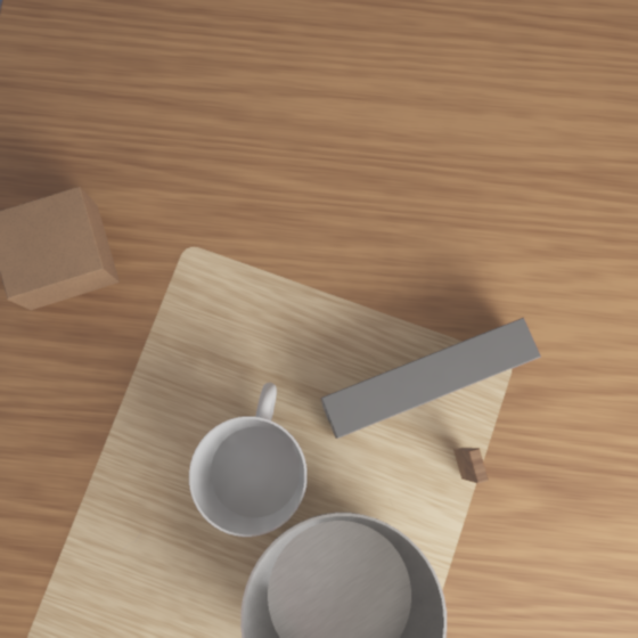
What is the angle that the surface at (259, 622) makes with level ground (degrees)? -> 79
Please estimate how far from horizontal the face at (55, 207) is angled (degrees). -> 0
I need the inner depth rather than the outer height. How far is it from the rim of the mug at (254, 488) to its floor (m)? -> 0.066
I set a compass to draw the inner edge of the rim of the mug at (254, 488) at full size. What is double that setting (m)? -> 0.083
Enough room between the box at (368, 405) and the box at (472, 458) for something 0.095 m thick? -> No.
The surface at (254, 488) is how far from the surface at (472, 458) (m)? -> 0.177
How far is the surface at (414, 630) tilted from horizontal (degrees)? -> 78
